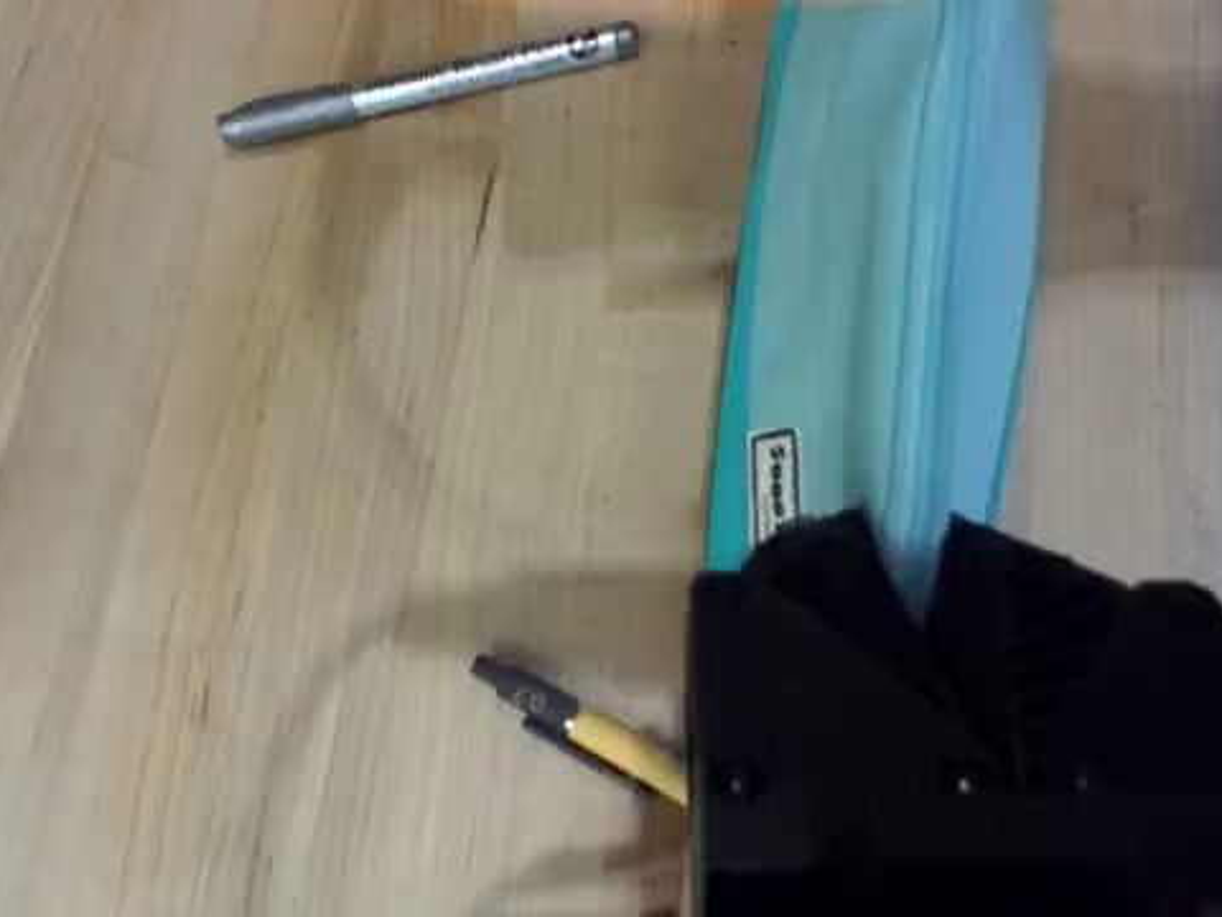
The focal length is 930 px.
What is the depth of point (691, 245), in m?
0.30
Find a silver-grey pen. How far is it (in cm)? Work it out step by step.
Position in the image: (332, 105)
Opposite edges: (219, 130), (637, 41)
Size in the image = √((637 - 219)² + (130 - 41)²) = 427 px
Physical size ≈ 14.2 cm
Distance from the camera = focal length · physical size / size in the image = 930 · 14.2 / 427 = 30.9 cm
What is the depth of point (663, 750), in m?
0.26
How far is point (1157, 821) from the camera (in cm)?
9.8
